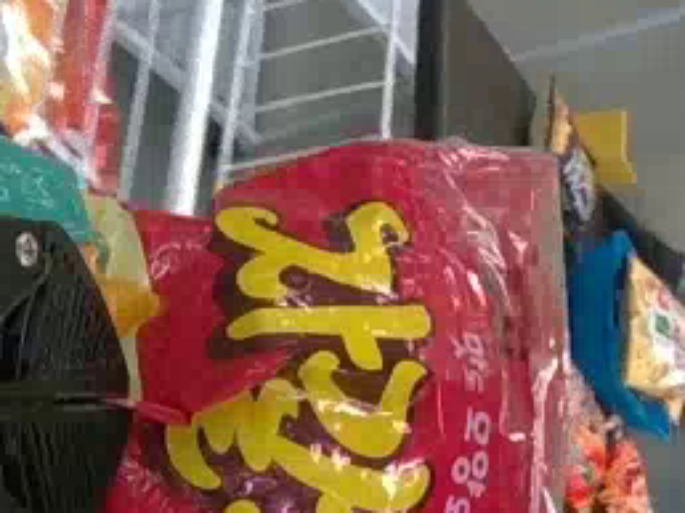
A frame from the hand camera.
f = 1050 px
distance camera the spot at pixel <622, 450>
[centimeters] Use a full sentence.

The z-distance from the camera to the spot at pixel <622, 450> is 147.2 centimeters.

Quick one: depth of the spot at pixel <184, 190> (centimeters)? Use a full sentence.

Looking through the camera, the spot at pixel <184, 190> is about 46.2 centimeters away.

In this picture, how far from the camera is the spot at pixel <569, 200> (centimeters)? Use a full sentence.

From where the picture was taken, the spot at pixel <569, 200> is about 142.2 centimeters away.

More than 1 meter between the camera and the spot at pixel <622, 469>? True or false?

true

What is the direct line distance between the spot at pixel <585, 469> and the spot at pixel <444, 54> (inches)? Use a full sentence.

As the crow flies, the spot at pixel <585, 469> to the spot at pixel <444, 54> is 22.2 inches.

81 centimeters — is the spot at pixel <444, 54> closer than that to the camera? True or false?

false

